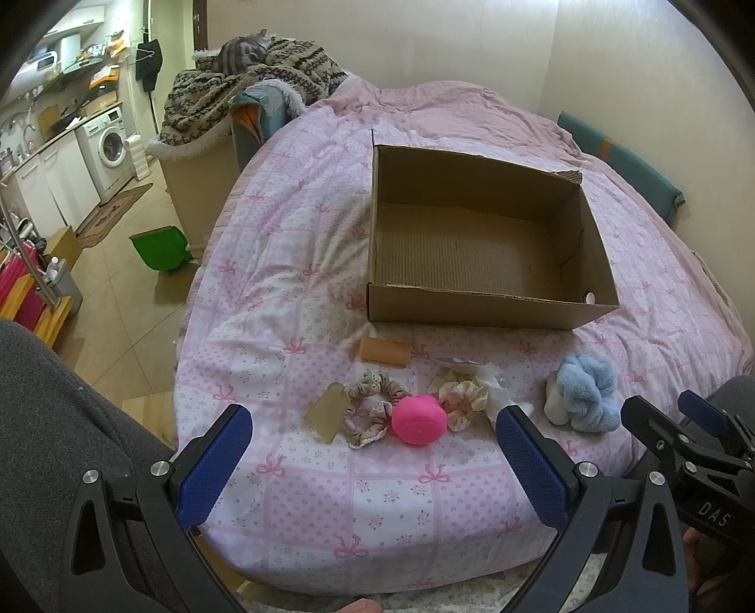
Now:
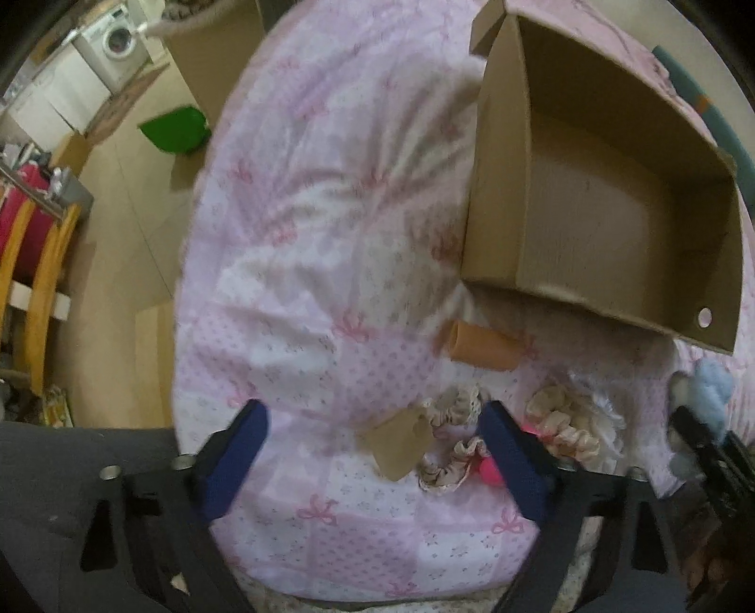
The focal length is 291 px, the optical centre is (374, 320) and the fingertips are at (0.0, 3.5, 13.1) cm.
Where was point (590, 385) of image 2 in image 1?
[476, 363]
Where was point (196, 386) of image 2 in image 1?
[192, 384]
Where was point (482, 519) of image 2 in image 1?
[407, 470]
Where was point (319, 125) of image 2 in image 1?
[276, 238]
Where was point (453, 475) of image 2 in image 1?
[371, 432]
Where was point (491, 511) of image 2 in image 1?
[413, 465]
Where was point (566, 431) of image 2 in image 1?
[454, 388]
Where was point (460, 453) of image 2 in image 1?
[374, 414]
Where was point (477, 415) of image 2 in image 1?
[379, 384]
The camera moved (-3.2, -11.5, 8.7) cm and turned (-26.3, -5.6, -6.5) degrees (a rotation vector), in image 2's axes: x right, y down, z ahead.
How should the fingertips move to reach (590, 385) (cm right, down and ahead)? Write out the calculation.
Same point in image 1: (476, 363)
Lens distortion: too large to triangulate
Depth ≈ 16.5 cm
Right of the camera ≈ 15.7 cm
Down from the camera ≈ 4.8 cm
From the fingertips = (right, down, depth) − fingertips = (15.7, 4.8, 16.5) − (0.0, 3.5, 13.1) = (15.7, 1.3, 3.4) cm
Would the fingertips close on that exact spot? no
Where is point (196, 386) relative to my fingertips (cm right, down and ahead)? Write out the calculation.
Same point in image 1: (192, 384)
Lens distortion: significant, but it mostly cancels in the depth
With the camera's turn undone = (192, 384) rotated by (26.3, 5.6, 6.5) degrees = (228, 229)
Shift in y = 229 − 386 = -157 px
Pixels from centre = 229 − 320 = -91 px
Depth = (focal length × move down − pixels from centre × move ahead) ÷ shift = (291 × (-11.5) − (-91) × 8.7) ÷ (-157) = (-3346.5 − (-791.7)) ÷ (-157) = -2554.8 ÷ (-157) = 16.3 cm
Right of the camera ≈ -11.8 cm
Down from the camera ≈ 4.4 cm
From the fingertips = (right, down, depth) − fingertips = (-11.8, 4.4, 16.3) − (0.0, 3.5, 13.1) = (-11.8, 0.9, 3.2) cm
Would the fingertips close on that exact spot? no
